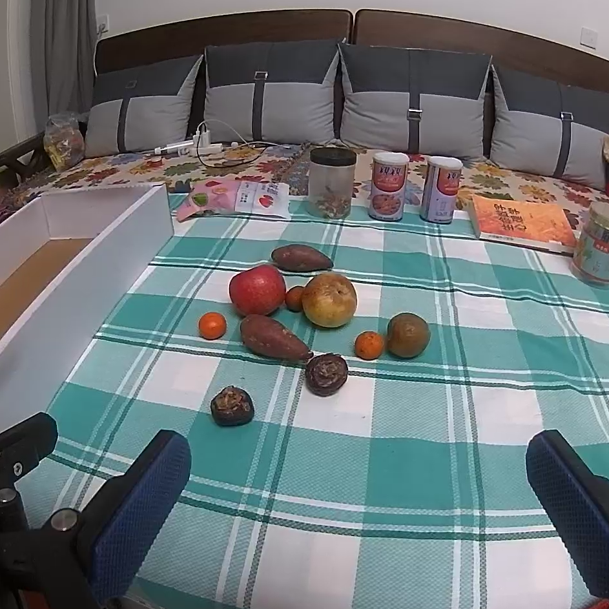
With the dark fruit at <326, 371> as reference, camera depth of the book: farther.
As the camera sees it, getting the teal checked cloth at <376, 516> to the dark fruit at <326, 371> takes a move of 5 cm to the left, 11 cm up and 10 cm forward.
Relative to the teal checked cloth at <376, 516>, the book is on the right in the image.
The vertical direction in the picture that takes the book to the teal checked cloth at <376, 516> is down.
